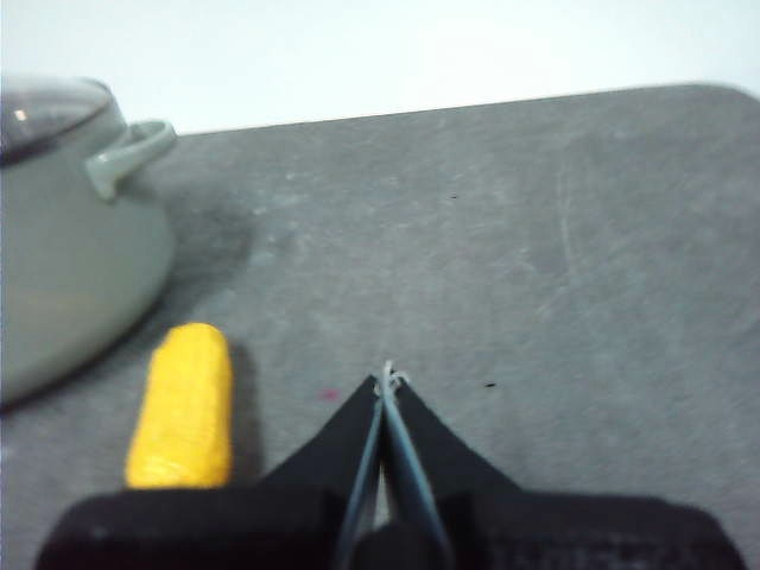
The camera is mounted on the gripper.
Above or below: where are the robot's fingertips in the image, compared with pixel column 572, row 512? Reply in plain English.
In the image, the robot's fingertips are above pixel column 572, row 512.

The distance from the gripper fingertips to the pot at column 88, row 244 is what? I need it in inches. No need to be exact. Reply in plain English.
Straight-line range from the fingertips to the pot at column 88, row 244: 10 inches.

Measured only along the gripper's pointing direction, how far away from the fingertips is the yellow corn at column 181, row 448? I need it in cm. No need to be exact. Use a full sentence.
The yellow corn at column 181, row 448 lies ahead of the gripper tips, along the gripper axis, by 7 centimetres.

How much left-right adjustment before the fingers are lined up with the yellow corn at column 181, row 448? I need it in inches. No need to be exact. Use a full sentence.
Lining my fingers up with the yellow corn at column 181, row 448 takes a sideways move of 3 inches to the left.

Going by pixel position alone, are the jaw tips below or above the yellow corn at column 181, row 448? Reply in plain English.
In the photo, the jaw tips are above the yellow corn at column 181, row 448.

